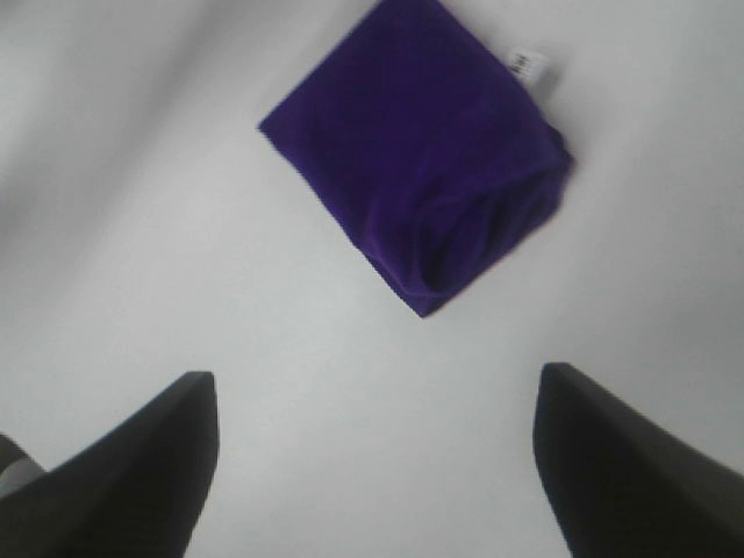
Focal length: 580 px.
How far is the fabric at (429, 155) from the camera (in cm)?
35.2
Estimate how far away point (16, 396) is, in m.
0.416
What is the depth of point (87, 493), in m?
0.075
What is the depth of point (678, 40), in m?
0.323
